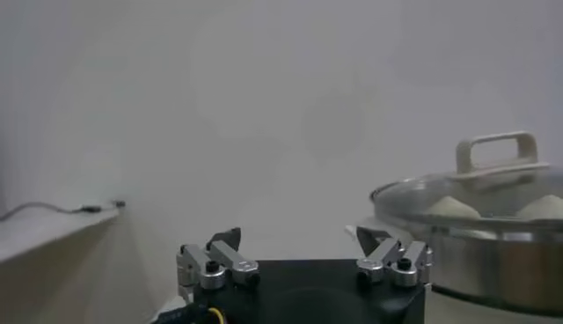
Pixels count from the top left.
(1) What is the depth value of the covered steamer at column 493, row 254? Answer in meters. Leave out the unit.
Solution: 0.223
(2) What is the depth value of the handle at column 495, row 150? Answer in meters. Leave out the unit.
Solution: 0.666
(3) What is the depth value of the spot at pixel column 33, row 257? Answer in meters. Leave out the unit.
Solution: 0.655
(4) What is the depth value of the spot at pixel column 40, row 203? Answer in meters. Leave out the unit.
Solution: 0.657
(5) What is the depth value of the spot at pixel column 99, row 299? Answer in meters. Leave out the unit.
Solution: 0.664
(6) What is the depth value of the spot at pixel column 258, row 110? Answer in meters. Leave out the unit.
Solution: 0.654
